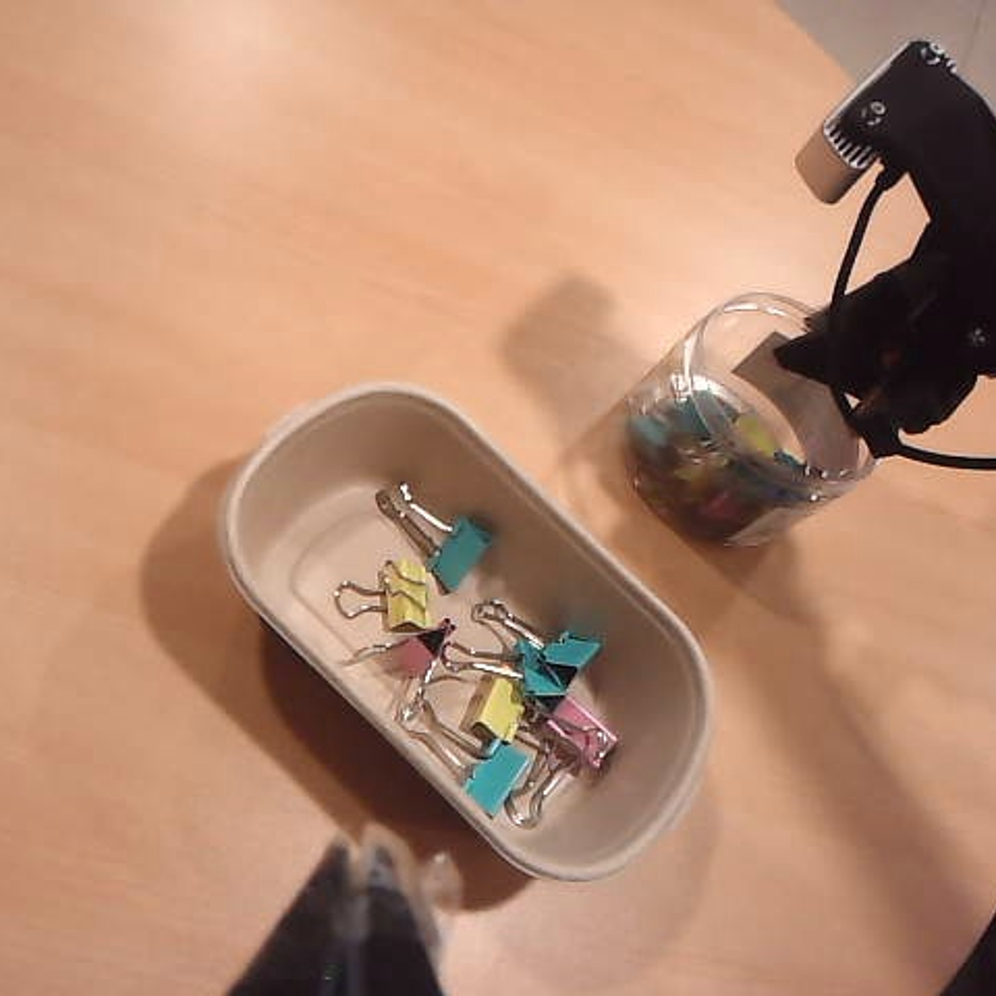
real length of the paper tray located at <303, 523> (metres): 0.190
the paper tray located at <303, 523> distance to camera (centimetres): 37.0
